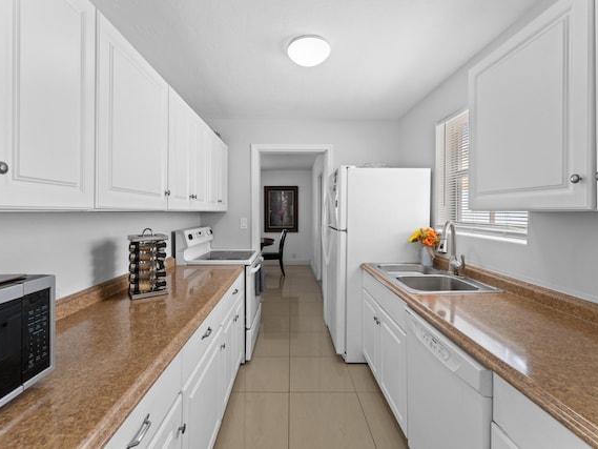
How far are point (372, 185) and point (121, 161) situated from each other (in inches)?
78.2

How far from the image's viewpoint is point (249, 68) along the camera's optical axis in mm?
2301

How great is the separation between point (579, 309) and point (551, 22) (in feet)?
3.87

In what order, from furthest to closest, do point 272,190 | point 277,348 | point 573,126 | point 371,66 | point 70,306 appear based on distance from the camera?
point 272,190 > point 277,348 > point 371,66 > point 70,306 > point 573,126

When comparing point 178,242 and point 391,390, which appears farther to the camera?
point 178,242

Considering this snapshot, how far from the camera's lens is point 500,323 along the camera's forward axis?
4.24ft

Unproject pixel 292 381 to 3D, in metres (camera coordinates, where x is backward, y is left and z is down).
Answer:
(-2.40, 0.05, 1.23)

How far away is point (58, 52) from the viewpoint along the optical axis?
0.90m

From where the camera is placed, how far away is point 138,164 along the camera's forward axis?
141 cm

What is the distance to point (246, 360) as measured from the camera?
8.74 ft

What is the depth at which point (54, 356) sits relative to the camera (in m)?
0.77

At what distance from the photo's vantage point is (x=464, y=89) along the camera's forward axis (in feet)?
7.62

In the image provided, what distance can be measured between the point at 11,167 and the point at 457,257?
2.60 m

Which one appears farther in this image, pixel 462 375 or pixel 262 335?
pixel 262 335

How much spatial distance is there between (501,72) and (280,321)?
3.17 meters

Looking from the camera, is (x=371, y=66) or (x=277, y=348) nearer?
(x=371, y=66)

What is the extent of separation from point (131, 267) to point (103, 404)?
98 cm

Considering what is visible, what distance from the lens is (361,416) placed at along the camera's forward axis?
6.61 feet

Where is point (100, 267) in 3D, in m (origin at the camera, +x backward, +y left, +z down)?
(-1.62, 1.08, 0.23)

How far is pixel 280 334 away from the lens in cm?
329

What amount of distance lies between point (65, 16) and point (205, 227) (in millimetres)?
2367

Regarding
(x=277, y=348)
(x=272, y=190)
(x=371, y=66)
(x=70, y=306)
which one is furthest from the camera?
(x=272, y=190)

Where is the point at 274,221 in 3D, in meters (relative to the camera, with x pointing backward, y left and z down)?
(-7.64, 0.62, -0.08)
